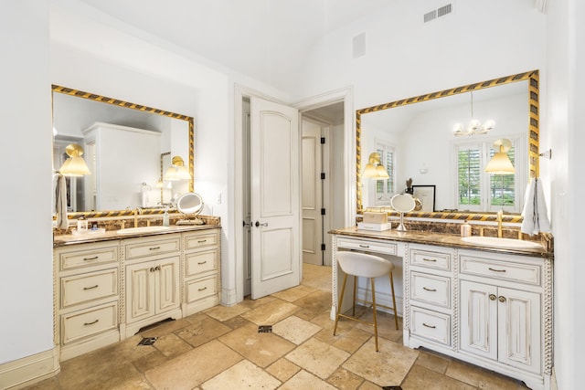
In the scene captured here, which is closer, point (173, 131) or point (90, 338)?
point (90, 338)

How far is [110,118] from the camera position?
2928mm

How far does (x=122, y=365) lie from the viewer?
2082mm

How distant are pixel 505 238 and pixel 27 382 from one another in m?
3.65

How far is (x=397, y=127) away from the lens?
2.94 metres

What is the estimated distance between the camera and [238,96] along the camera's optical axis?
3.27 m

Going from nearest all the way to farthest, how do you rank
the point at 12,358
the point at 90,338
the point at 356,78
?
the point at 12,358 < the point at 90,338 < the point at 356,78

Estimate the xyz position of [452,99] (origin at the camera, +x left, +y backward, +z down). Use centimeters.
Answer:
(-148, -257, -89)

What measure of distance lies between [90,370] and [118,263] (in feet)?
2.59

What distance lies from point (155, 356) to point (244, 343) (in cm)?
69

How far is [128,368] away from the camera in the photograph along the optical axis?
205 cm

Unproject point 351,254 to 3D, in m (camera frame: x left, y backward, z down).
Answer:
(-0.50, -2.35, 0.50)

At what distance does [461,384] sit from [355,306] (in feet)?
4.12

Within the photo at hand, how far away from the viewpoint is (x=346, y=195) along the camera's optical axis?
3281mm

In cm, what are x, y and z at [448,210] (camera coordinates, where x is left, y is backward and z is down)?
(-146, -261, 15)

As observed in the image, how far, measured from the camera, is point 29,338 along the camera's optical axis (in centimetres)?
192

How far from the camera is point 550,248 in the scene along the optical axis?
1757mm

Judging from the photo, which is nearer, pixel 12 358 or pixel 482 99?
pixel 12 358

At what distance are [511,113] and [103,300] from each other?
3736mm

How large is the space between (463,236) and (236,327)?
2236 millimetres

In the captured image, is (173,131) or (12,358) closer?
(12,358)

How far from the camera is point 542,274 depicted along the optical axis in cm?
176

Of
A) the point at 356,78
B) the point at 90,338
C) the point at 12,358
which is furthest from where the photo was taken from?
the point at 356,78
